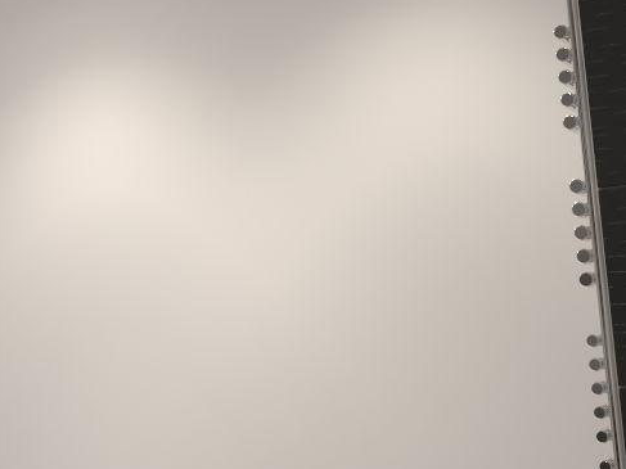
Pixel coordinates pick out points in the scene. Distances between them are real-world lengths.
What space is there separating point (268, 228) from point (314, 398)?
0.50 metres

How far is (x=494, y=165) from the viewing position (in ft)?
9.64

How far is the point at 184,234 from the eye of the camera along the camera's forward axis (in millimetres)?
3360

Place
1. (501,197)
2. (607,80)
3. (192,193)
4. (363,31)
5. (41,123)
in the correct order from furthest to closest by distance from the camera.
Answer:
(41,123) → (192,193) → (363,31) → (501,197) → (607,80)

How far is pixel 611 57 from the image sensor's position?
1627 millimetres

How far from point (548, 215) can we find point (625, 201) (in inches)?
50.0

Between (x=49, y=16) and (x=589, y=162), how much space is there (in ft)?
7.79

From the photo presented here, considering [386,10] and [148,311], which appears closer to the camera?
[386,10]

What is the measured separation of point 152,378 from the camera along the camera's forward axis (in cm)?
339

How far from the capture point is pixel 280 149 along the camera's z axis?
10.6 ft

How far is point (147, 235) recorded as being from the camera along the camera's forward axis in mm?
3421

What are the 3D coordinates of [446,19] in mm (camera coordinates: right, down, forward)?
(354, -569, 3010)

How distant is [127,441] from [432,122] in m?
1.33

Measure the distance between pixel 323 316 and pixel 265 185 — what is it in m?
0.41

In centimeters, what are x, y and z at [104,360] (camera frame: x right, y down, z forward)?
(-64, 38, 348)

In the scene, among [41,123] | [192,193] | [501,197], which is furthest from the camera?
[41,123]

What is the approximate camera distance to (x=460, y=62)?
9.80 ft

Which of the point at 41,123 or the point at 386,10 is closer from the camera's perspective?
the point at 386,10

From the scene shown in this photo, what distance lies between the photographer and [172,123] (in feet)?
11.1

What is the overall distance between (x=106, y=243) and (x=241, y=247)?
0.48 m

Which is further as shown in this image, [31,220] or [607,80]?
[31,220]

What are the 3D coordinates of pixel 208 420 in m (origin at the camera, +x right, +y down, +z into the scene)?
(-0.30, 0.54, 3.30)

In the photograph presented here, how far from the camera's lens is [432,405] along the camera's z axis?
118 inches
